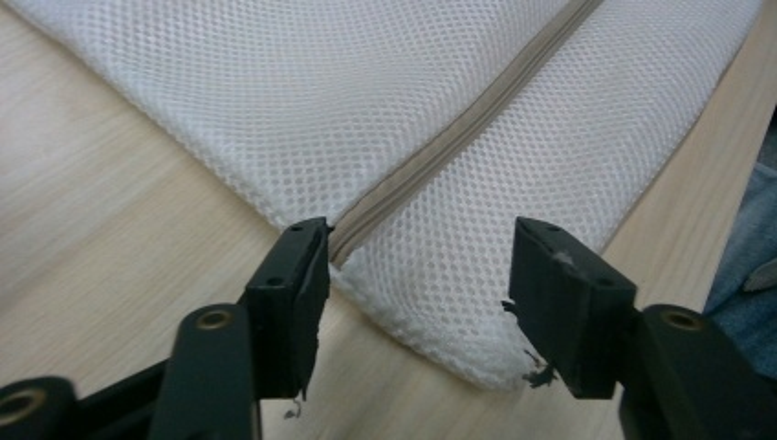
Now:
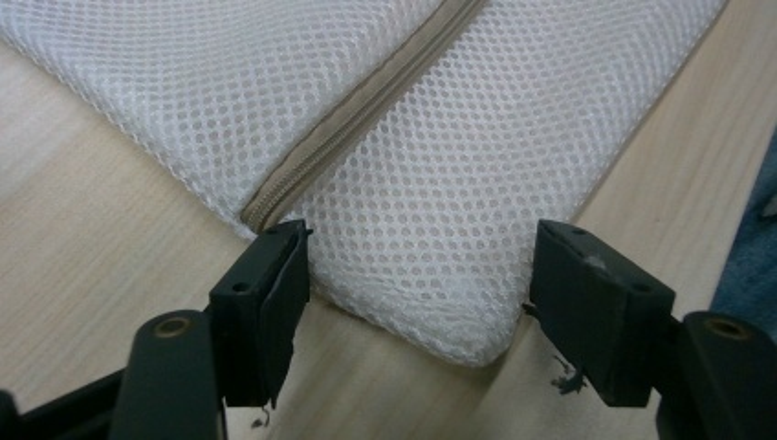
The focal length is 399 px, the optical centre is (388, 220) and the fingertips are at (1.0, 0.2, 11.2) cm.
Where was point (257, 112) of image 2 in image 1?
[337, 165]
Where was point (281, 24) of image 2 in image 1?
[355, 102]
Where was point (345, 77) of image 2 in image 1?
[406, 146]
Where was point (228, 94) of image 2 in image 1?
[312, 150]
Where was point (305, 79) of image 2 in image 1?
[375, 144]
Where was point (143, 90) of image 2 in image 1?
[241, 143]
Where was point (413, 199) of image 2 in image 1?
[451, 251]
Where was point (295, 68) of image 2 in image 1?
[367, 136]
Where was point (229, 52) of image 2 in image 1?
[312, 119]
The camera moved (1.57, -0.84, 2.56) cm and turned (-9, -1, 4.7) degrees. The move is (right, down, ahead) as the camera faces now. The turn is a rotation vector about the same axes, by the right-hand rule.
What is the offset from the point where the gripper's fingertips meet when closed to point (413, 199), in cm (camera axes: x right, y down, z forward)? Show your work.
In image 1: (451, 251)
Lens distortion: small
With the camera's turn undone = (451, 251) rotated by (9, 1, -4.7) degrees = (458, 183)
Disparity in x = 458 − 413 = 45 px
Pixels from centre = 458 − 388 = 70 px
Depth = (focal length × move right − pixels from centre × move ahead) / disparity = (399 × 1.57 − 70 × 2.56) / 45 = (626.43 − 179.2) / 45 = 447.23 / 45 = 9.9 cm
Right of the camera = (x − centre x) × depth / focal length = (413 − 388) × 9.9 / 399 = 0.6 cm
Down from the camera = (y − centre y) × depth / focal length = (199 − 220) × 9.9 / 399 = -0.5 cm
From the fingertips = (right, down, depth) − fingertips = (0.6, -0.5, 9.9) − (1.0, 0.2, 11.2) = (-0.4, -0.7, -1.3) cm
If I closed now, would that point be between the fingertips? maybe
